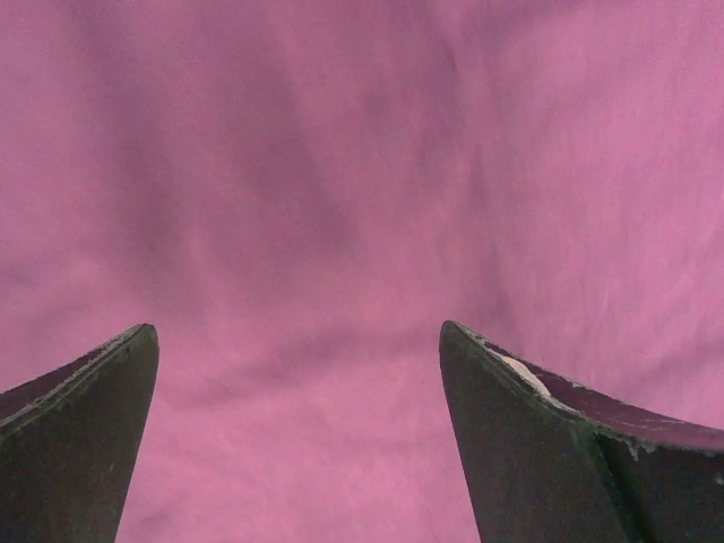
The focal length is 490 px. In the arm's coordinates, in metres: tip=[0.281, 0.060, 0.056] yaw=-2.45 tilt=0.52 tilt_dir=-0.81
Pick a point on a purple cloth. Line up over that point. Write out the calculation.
Purple cloth: at (286, 178)
Going straight down, the gripper lands at: (302, 274)
Offset right in the picture ~ -0.006 m
Offset up in the picture ~ 0.039 m
Picture right, in the arm's axes = (cos(yaw), sin(yaw)) = (cos(-2.45), sin(-2.45)) = (-0.770, -0.638)
Picture up, in the arm's axes = (-sin(yaw), cos(yaw)) = (0.638, -0.770)
Move = offset right * picture right + offset up * picture up = -0.006 * (-0.770, -0.638) + 0.039 * (0.638, -0.770) = (0.030, -0.026) m
Goal = tip + move = (0.281, 0.060) + (0.030, -0.026) = (0.311, 0.034) m
Distance to move = sqrt(0.030**2 + (-0.026)**2) = 0.040 m
Already lined up (within 0.02 m)? 0.040 >= 0.02, so no
